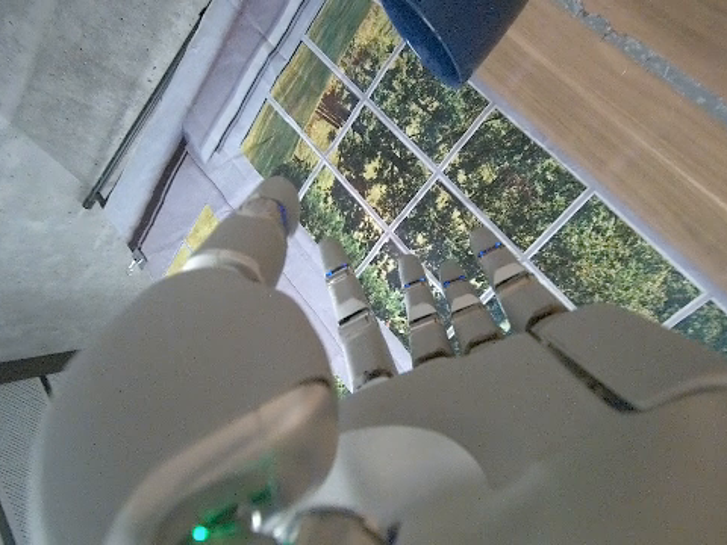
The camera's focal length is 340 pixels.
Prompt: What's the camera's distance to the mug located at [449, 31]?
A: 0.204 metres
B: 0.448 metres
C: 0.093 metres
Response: A

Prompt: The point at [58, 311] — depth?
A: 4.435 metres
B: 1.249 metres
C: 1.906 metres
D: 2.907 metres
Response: B

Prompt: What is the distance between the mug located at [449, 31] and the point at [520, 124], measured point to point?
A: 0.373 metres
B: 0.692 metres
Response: A

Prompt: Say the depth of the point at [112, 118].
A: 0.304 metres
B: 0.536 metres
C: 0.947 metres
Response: C

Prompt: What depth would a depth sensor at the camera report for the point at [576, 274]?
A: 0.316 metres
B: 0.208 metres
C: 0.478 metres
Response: C

